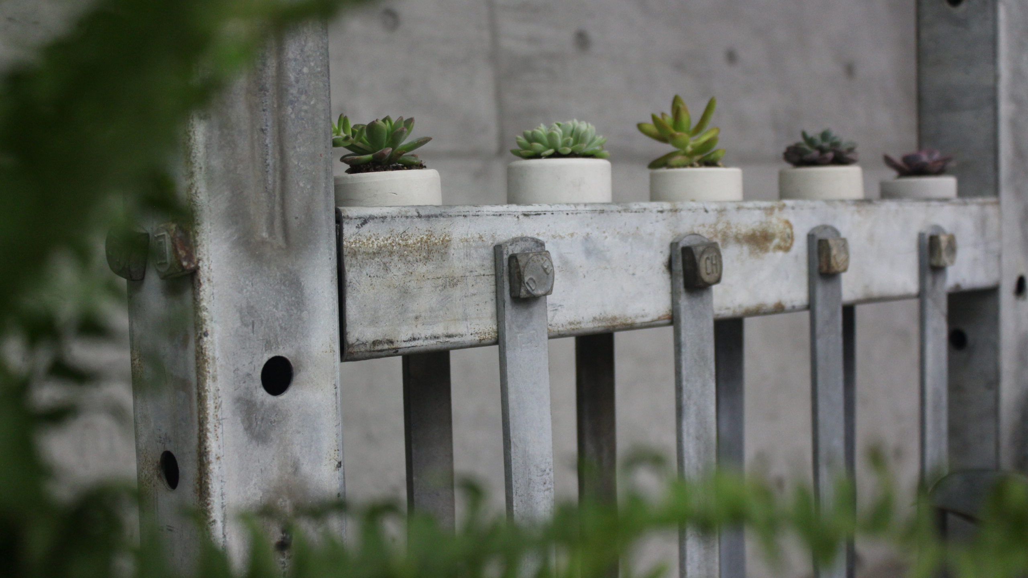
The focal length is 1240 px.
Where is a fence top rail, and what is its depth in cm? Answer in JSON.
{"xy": [625, 260], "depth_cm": 101.3}
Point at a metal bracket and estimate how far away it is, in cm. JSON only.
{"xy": [525, 377], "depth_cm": 95.1}
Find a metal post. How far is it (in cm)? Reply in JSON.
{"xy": [244, 315], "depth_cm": 83.9}
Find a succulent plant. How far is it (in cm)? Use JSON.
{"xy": [377, 144], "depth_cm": 98.5}
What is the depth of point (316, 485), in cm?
86.7
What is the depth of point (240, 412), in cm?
83.9
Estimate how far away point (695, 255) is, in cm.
102.5
